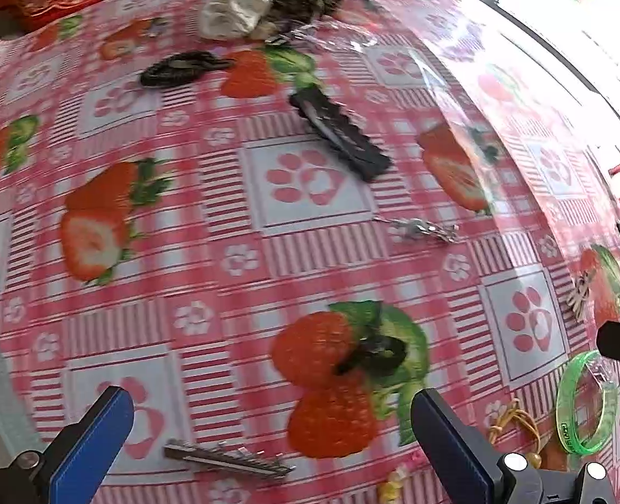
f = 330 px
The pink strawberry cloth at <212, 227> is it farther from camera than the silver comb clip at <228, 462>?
Yes
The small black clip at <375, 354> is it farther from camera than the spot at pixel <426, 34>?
No
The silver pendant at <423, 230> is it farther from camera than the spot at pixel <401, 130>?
No
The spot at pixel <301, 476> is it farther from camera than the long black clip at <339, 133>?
No
